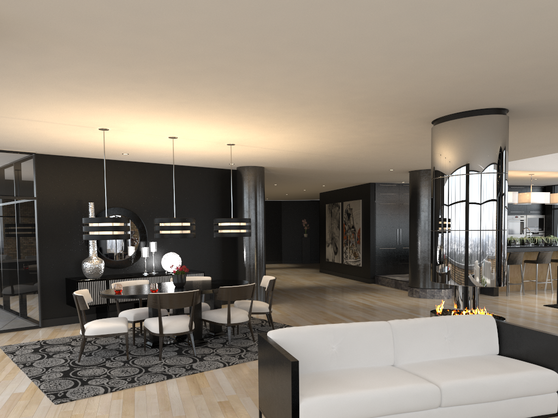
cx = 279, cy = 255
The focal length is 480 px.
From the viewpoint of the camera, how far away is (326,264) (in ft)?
52.6

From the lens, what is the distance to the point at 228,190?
970 cm

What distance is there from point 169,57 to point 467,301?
3934mm

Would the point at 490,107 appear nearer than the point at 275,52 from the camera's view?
No

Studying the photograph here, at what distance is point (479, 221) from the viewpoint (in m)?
5.01

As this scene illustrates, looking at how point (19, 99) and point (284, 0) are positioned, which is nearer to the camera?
point (284, 0)

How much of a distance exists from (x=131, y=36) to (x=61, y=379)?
348 cm

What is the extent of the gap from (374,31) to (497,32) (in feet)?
2.57

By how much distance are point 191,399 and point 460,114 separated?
396cm

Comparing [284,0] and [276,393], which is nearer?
[284,0]

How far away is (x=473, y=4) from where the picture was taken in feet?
8.60

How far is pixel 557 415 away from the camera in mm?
3411

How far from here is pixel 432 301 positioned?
9817 millimetres

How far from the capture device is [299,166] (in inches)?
369

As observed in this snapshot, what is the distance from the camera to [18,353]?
5.95 m

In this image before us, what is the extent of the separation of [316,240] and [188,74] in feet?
56.7

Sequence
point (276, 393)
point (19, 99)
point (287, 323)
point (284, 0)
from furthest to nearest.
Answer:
point (287, 323) → point (19, 99) → point (276, 393) → point (284, 0)

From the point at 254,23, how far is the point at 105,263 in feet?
20.4

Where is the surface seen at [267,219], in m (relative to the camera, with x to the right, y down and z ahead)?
(-0.48, -1.55, 20.64)

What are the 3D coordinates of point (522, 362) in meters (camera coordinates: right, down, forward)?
(1.82, 0.80, 3.59)

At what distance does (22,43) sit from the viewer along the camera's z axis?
3102 millimetres

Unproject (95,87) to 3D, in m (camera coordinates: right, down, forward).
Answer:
(-1.55, -1.42, 4.06)

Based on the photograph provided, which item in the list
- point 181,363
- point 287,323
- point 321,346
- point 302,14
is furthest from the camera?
point 287,323
